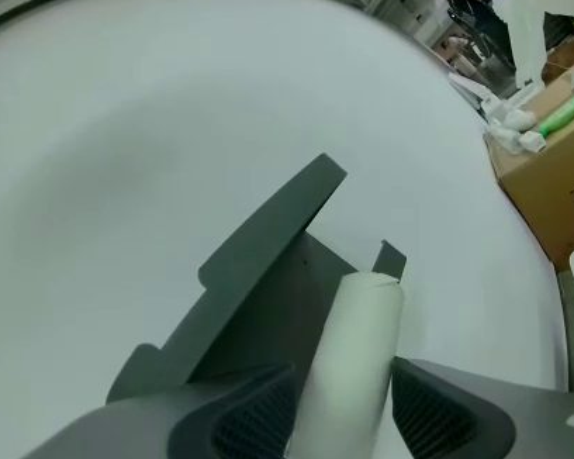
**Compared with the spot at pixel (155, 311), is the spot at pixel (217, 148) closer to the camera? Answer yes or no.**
no

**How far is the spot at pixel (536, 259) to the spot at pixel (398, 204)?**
72.5cm

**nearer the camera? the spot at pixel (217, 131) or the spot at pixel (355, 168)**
the spot at pixel (217, 131)

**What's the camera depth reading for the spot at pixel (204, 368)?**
14.5cm

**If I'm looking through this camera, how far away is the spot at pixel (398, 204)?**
28.1cm

